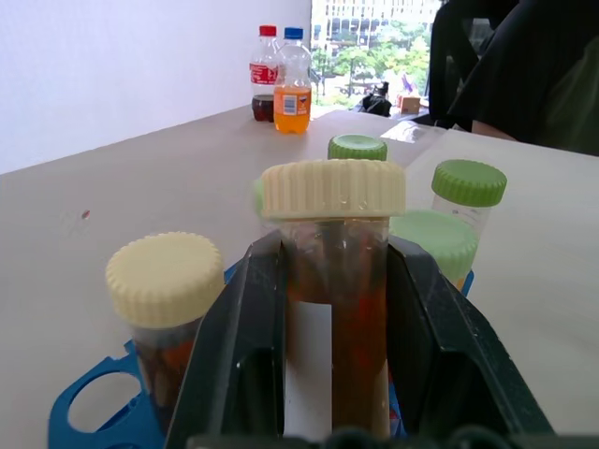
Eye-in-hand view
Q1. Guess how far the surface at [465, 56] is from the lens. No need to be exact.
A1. 90 centimeters

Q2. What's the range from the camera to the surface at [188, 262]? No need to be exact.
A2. 12 centimeters

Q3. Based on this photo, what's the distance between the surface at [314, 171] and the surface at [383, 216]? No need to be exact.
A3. 2 centimeters

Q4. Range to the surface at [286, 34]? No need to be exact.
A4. 57 centimeters

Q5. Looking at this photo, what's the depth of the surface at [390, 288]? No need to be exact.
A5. 8 centimeters

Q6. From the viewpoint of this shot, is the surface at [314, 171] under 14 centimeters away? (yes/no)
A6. yes

